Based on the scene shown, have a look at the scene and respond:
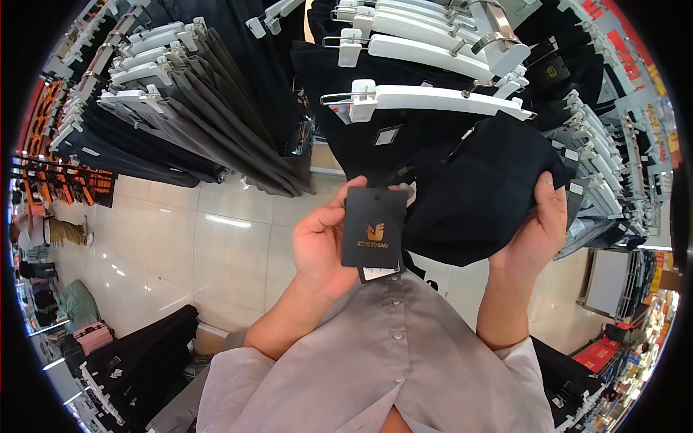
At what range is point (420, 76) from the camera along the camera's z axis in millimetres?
243

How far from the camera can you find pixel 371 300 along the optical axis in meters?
0.327

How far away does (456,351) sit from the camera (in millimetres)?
218

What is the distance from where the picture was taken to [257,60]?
483 millimetres

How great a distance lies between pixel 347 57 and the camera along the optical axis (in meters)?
0.216

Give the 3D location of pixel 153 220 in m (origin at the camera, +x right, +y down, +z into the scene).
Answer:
(-1.687, 0.025, 1.377)

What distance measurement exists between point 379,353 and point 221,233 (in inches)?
55.42

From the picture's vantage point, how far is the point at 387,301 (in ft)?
1.059

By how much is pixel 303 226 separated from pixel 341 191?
53 mm

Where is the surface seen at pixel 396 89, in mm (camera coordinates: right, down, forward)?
(48, -124, 186)

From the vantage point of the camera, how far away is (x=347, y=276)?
0.759ft

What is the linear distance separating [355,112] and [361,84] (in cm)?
3.5

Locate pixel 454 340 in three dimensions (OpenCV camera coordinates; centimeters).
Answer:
(14.6, 16.7, 24.3)

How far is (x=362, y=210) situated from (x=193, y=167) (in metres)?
1.214

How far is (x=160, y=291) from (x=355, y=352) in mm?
2857

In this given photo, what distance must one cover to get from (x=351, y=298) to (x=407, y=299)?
3.52 inches

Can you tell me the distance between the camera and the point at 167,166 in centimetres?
90.1

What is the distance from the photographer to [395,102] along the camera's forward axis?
203 millimetres
